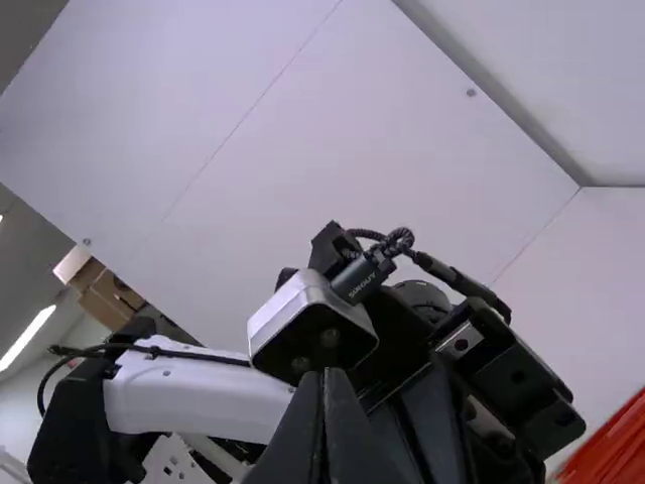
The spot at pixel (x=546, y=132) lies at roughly 0.78 m from the camera.
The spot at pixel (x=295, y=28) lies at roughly 0.74 m from the camera.
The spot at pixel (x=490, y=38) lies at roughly 0.69 m from the camera.
